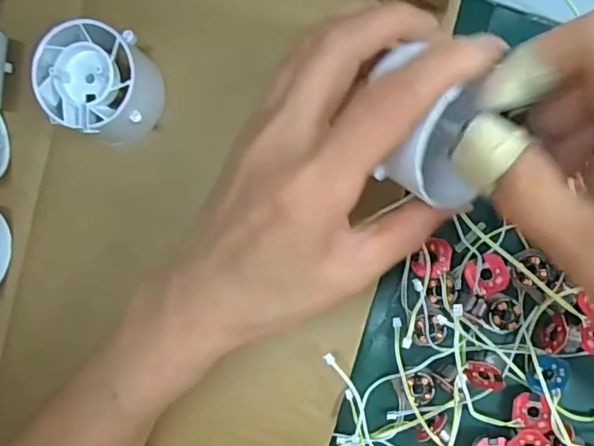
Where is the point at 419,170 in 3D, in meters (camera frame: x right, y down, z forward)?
(0.040, -0.016, 0.177)

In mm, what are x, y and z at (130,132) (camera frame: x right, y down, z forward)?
(-79, -42, 267)

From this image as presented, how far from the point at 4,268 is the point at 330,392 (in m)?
0.187

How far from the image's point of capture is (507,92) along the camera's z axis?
0.159 metres

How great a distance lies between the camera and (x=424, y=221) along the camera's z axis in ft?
0.654

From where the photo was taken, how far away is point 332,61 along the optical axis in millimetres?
174

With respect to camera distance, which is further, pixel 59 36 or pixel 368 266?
pixel 59 36

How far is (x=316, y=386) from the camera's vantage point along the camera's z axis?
26.6 cm

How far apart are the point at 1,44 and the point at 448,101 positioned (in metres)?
0.224

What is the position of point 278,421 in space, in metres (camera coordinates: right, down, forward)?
(-0.009, 0.103, 0.271)

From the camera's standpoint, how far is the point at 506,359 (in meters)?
0.260

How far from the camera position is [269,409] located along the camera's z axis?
0.890ft

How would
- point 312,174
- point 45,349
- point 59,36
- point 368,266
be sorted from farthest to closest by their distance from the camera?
point 45,349 > point 59,36 > point 368,266 > point 312,174

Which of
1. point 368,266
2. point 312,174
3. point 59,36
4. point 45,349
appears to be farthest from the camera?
point 45,349

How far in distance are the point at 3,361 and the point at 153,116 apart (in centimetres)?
16.3

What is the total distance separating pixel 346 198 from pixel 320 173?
1.3cm

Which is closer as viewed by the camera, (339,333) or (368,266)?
(368,266)

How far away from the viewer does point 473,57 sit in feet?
0.533

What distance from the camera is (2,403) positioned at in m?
0.306

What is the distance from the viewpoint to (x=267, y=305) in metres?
0.188

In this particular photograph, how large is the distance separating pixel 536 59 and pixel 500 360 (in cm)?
16.0

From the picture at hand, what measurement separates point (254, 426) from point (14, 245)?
162mm
